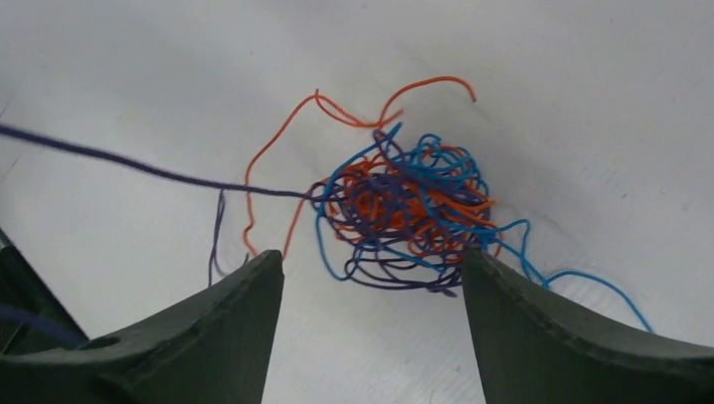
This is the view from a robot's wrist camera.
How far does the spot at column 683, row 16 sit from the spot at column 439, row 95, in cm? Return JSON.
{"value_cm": 12.9}

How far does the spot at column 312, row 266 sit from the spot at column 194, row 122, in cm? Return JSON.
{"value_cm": 13.3}

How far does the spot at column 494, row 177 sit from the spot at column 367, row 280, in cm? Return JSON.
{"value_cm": 9.5}

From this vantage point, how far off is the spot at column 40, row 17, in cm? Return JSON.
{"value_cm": 36.0}

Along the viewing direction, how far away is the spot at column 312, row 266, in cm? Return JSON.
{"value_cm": 27.0}

